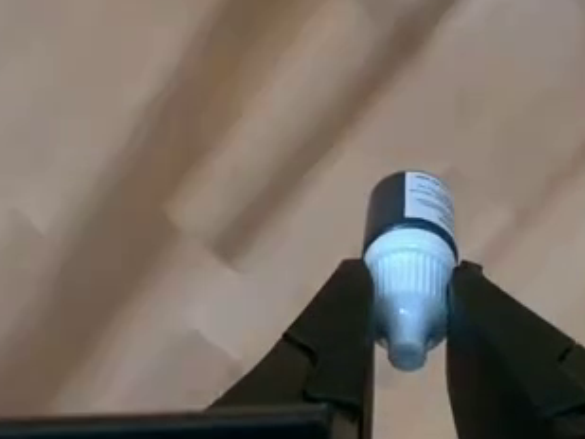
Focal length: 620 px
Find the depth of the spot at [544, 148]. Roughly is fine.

approximately 29 cm

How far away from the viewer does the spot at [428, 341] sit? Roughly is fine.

approximately 9 cm

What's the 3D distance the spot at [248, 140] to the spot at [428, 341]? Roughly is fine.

approximately 22 cm

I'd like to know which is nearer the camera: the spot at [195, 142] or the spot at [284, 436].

the spot at [284, 436]

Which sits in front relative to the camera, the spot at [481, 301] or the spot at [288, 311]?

the spot at [481, 301]

